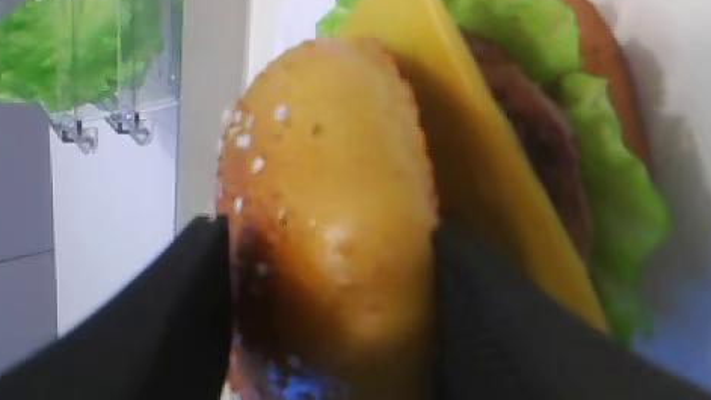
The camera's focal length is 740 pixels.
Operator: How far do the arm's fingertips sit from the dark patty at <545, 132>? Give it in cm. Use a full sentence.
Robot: The gap from the gripper tips to the dark patty at <545, 132> is around 5.2 cm.
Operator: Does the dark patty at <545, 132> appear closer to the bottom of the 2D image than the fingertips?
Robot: No.
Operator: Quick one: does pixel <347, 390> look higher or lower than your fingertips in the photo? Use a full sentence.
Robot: In the photo, pixel <347, 390> appears lower than the fingertips.
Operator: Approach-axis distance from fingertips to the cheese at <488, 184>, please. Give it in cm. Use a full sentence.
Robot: The cheese at <488, 184> lies ahead of the gripper tips, along the gripper axis, by 1.7 cm.
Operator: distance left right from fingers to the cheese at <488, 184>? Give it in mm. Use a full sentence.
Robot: I need to move sideways to line up with the cheese at <488, 184>, and the move is 30 mm right.
